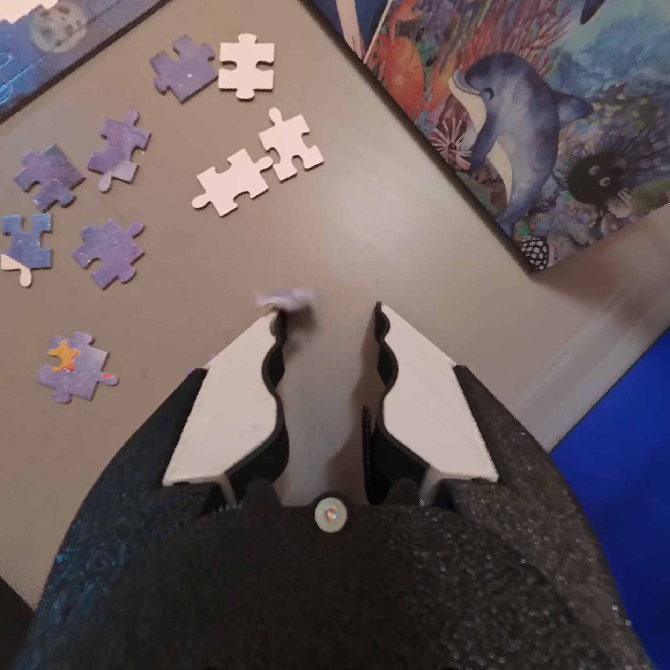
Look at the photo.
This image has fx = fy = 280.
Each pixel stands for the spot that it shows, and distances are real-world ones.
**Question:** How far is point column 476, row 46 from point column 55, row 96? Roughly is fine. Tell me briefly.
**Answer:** Looks like 23 centimetres.

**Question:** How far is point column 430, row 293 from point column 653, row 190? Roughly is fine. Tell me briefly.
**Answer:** Looks like 9 centimetres.

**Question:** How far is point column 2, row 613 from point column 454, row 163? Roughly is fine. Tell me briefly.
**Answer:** Looks like 32 centimetres.

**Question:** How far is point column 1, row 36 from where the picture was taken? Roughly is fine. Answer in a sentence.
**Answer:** It's about 16 centimetres away.

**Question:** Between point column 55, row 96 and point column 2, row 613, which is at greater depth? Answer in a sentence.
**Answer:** Point column 55, row 96, it's more distant.

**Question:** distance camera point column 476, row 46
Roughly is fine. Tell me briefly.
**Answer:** About 12 centimetres.

